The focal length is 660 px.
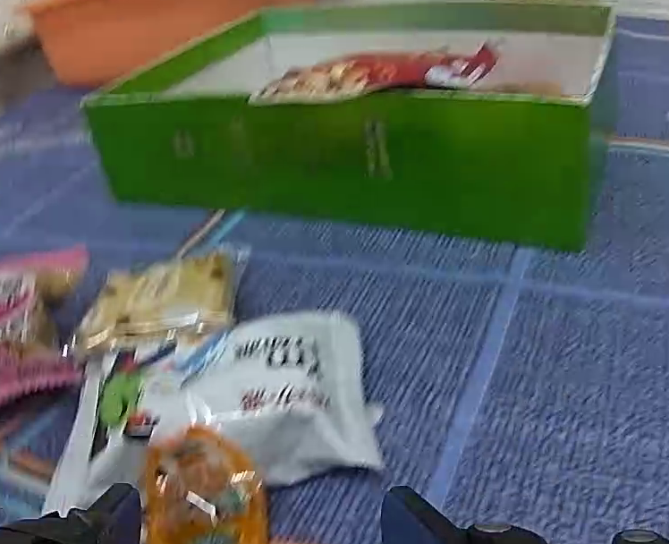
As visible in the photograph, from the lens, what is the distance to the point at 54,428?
0.230m

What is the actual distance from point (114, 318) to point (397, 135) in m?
0.140

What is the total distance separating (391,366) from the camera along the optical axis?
0.234 m

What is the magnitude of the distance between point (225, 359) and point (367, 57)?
171mm

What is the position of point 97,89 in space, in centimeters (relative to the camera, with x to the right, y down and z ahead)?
(-25.9, -20.8, 69.4)

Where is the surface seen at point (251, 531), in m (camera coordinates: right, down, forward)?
(-0.022, 0.072, 0.175)

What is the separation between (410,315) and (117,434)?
0.400ft

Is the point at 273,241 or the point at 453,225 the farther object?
the point at 273,241

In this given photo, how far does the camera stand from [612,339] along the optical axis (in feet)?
0.755

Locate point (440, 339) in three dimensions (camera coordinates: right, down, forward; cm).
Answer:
(3.9, 2.4, 24.3)

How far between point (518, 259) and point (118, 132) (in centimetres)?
22.5

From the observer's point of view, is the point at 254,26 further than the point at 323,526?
Yes

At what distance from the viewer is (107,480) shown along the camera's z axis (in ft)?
0.599

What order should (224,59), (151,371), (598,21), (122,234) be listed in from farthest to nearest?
(224,59) > (598,21) > (122,234) > (151,371)

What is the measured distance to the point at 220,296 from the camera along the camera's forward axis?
9.94 inches

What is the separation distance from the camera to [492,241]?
0.293 metres

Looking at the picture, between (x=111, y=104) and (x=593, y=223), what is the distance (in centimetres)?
25.7

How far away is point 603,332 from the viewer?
233mm

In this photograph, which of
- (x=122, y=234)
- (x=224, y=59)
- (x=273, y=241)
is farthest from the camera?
(x=224, y=59)

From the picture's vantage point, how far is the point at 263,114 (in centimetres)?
30.7

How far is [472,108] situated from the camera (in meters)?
0.260

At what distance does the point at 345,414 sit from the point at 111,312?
0.109 meters

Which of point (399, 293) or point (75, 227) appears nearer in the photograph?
point (399, 293)
